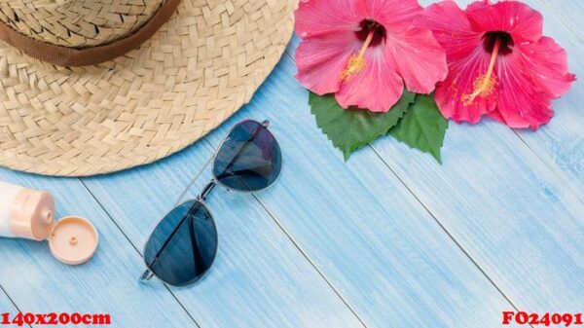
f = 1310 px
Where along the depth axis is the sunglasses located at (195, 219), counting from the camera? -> 901 mm
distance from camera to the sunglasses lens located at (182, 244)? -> 903 mm
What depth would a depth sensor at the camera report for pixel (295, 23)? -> 896 mm
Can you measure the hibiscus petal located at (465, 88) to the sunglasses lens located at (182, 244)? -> 225 mm
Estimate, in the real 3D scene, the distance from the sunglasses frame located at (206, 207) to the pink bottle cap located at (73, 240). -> 94 mm
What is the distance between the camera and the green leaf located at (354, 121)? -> 923 mm
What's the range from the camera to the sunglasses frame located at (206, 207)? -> 906 mm
